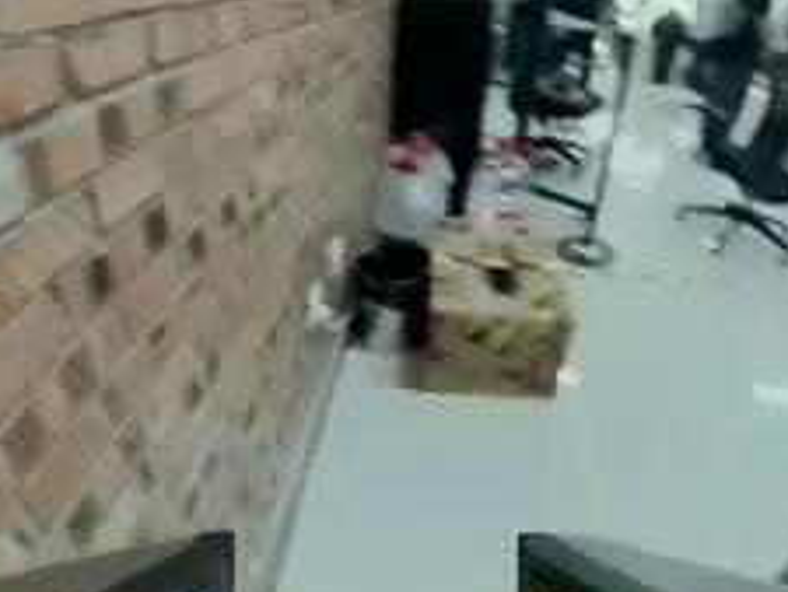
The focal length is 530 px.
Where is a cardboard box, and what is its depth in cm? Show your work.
Location: (495, 338)
Opposite edges: (432, 307), (572, 317)
Size in the image = √((572 - 432)² + (317 - 307)²) = 140 px
True size ≈ 39.2 cm
Depth = focal length · true size / size in the image = 530 · 39.2 / 140 = 148.4 cm
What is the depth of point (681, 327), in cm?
186.2
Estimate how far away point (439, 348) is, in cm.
148.3
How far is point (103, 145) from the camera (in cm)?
43.0
